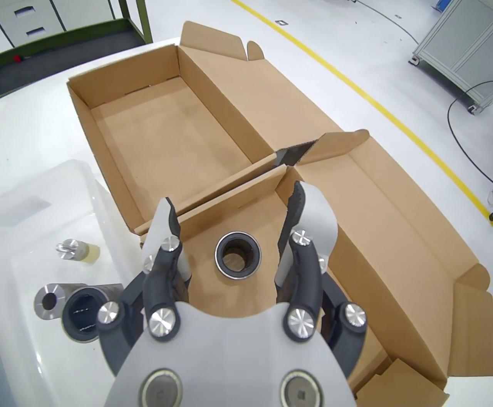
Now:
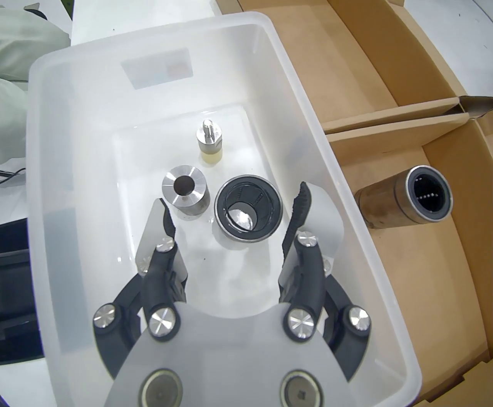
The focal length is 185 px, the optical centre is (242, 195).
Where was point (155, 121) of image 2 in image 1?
[42, 238]
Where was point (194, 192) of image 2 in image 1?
[56, 307]
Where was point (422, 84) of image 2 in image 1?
[254, 145]
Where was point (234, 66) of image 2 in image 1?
[83, 187]
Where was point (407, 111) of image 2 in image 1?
[223, 185]
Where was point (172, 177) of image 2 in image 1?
[41, 296]
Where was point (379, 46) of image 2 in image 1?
[223, 119]
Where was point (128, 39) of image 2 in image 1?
out of view
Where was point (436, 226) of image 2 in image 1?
hidden
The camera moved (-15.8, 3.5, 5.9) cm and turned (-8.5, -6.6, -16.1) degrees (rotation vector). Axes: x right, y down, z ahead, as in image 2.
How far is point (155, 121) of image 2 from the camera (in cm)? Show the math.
Same point in image 1: (42, 238)
Lens distortion: too large to triangulate
Depth: about 22.7 cm
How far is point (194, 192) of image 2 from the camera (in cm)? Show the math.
Same point in image 1: (56, 307)
Lens distortion: too large to triangulate
Depth: about 15.8 cm
